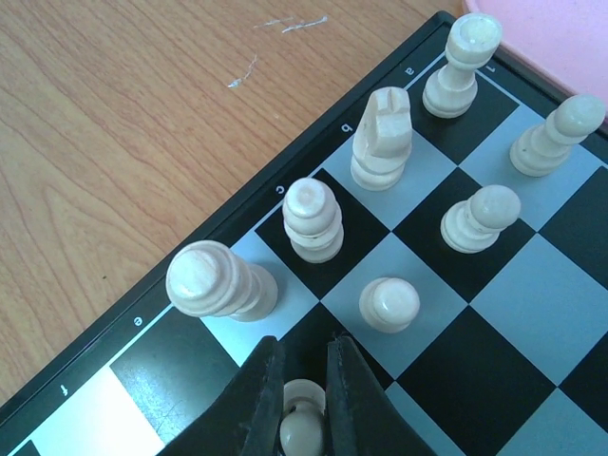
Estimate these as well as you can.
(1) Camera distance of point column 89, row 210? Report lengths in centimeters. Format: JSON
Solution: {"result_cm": 15.2}
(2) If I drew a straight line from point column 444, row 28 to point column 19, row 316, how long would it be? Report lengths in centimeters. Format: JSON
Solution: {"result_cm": 19.6}
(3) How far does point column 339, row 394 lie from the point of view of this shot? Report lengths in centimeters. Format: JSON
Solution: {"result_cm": 6.9}
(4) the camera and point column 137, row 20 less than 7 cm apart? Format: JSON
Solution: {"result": false}
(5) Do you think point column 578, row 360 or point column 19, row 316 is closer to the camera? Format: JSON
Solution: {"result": "point column 578, row 360"}
